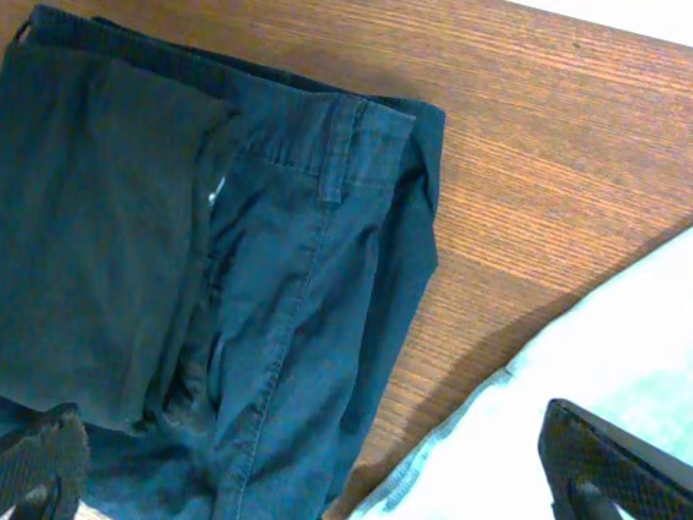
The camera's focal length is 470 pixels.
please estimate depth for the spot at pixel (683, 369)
roughly 246 millimeters
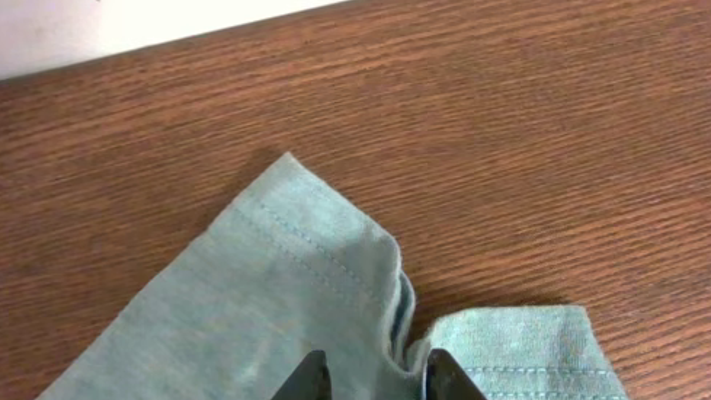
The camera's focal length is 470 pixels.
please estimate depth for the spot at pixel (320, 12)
roughly 150 millimeters
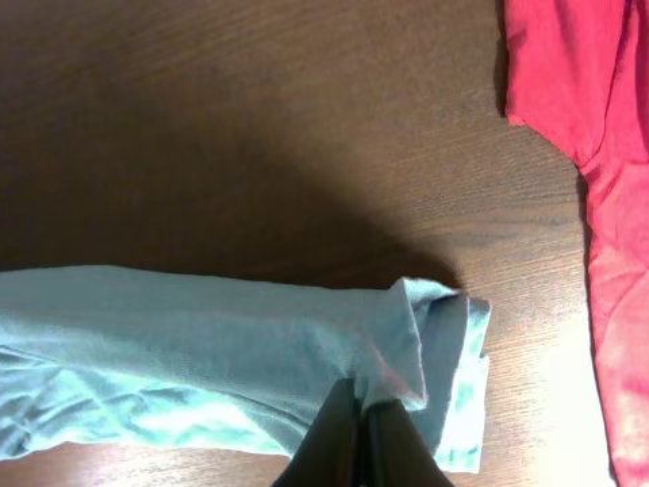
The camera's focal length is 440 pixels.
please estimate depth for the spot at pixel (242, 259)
roughly 320 millimeters
